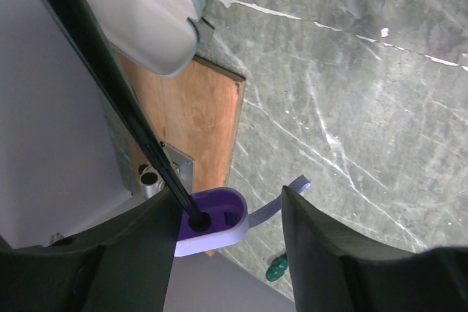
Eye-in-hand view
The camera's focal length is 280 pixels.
How far do I need to slide sideways to line up with the thin black shaft seen at <95, 59>? (in millimeters) Roughly is fine. Use a full sentence.
Taken left-right from the claw, the thin black shaft seen at <95, 59> is located 25 millimeters to the left.
How far do I need to slide sideways to line up with the wooden board seen at <191, 103>? (in millimeters) Roughly is fine. Use a full sentence.
Taken left-right from the claw, the wooden board seen at <191, 103> is located 68 millimeters to the left.
The wooden board seen at <191, 103>: how far in front of the fingers, along the direction the hand points? (in millimeters) Roughly is fine. Use a full sentence.
Looking down the gripper's axis, the fingertips are behind the wooden board seen at <191, 103> by 225 millimeters.
Guess how far the thin black shaft seen at <95, 59> is from the lens. (in millimeters) Roughly is fine. Use a full sentence.
The depth of the thin black shaft seen at <95, 59> is 60 millimeters.
